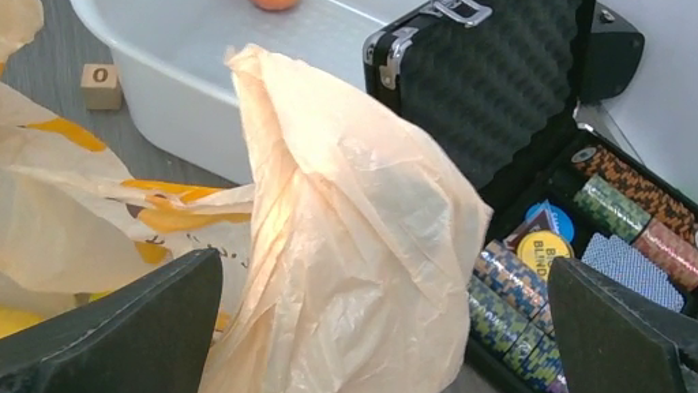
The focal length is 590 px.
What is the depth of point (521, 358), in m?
0.455
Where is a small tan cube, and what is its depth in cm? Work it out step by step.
Pixel: (100, 74)
Opposite edges: (101, 64), (101, 109)
Size in pixels = 109 - 64 = 45 px
Real size: about 4.2 cm
Distance from the camera = focal length * real size / size in pixels = 590 * 4.2 / 45 = 55.1 cm
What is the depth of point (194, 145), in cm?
49.3
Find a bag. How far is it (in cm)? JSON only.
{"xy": [349, 238], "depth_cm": 14.8}
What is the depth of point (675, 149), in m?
0.651
